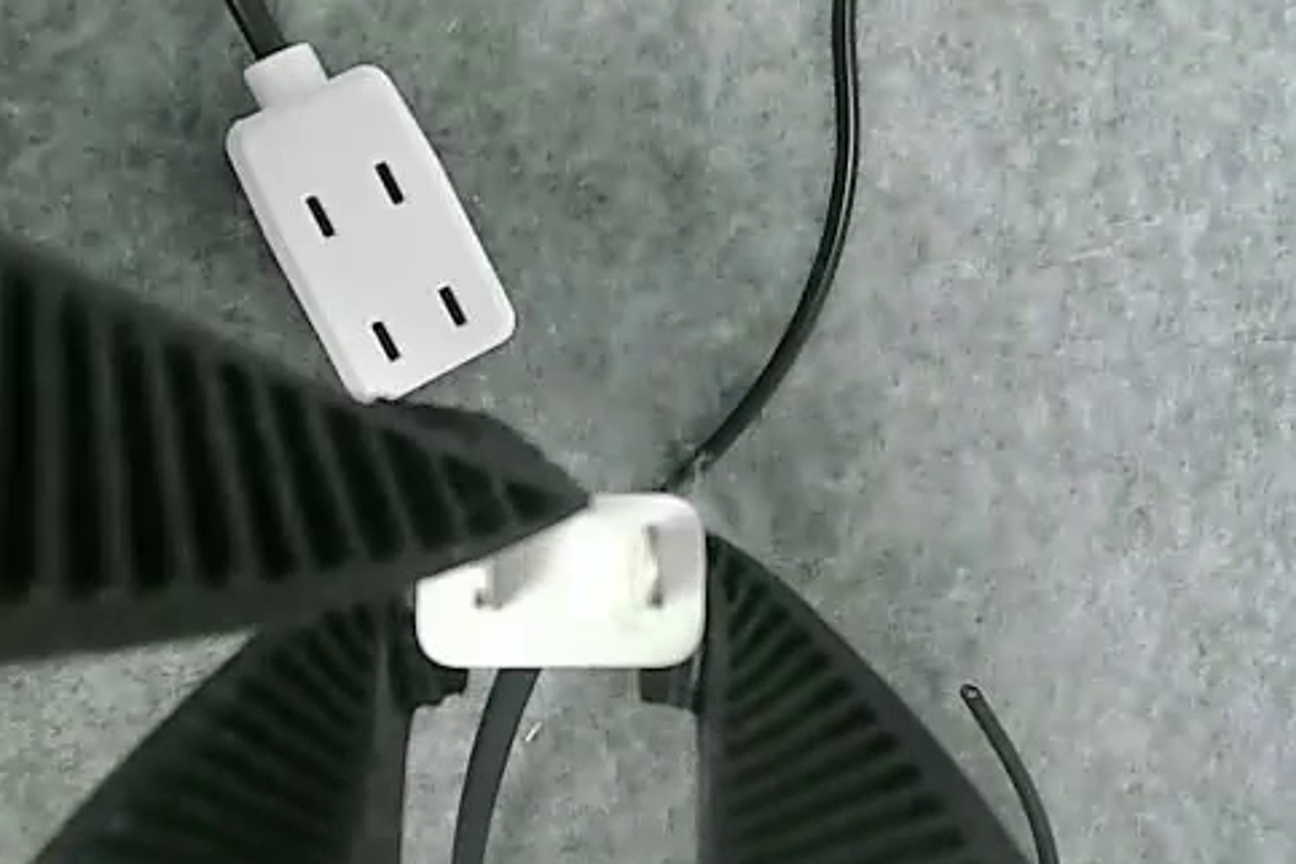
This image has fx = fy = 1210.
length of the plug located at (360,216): 6 centimeters
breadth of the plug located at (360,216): 3 centimeters
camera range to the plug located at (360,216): 19 centimeters
